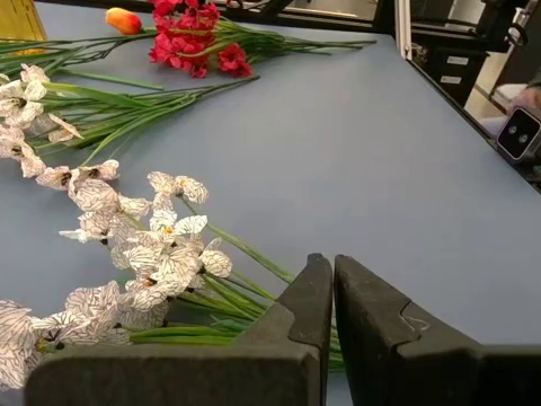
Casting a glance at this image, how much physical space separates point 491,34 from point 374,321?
0.862 metres

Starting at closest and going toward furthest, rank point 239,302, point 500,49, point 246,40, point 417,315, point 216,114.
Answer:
point 417,315 → point 239,302 → point 216,114 → point 246,40 → point 500,49

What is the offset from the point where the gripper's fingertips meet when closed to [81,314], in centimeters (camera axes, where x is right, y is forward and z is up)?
(-10.1, 5.7, -2.8)

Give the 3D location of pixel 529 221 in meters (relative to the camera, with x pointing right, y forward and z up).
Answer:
(0.220, 0.291, -0.016)

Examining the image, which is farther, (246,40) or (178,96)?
(246,40)

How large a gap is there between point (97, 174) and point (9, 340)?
0.153 metres

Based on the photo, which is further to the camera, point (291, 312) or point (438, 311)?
point (438, 311)

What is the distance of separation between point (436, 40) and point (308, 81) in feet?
1.315

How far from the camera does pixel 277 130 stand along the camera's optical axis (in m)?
0.368

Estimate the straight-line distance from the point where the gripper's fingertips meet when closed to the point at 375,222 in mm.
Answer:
178

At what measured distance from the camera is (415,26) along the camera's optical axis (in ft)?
2.344

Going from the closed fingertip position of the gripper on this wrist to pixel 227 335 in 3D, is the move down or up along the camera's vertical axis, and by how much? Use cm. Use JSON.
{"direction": "down", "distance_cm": 4.7}

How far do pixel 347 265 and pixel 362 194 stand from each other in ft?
0.706

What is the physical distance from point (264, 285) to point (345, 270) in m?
0.137

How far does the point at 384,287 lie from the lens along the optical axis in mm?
80

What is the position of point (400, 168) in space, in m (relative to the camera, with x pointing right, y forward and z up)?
(0.123, 0.335, 0.032)

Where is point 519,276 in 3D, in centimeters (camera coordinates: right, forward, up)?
(17.6, 24.3, -5.2)

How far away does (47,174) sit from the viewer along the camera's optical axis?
0.257m

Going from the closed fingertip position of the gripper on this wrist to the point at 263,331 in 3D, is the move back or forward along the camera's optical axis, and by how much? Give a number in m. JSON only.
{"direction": "back", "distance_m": 0.045}

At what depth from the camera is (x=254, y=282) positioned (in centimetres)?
22.3

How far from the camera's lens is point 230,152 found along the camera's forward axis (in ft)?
1.082

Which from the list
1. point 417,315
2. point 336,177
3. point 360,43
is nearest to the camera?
point 417,315

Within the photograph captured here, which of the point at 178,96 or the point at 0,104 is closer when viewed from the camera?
the point at 0,104

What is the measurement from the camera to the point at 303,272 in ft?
0.301

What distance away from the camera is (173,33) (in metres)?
0.430

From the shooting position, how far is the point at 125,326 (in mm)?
177

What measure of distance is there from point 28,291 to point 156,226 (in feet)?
0.276
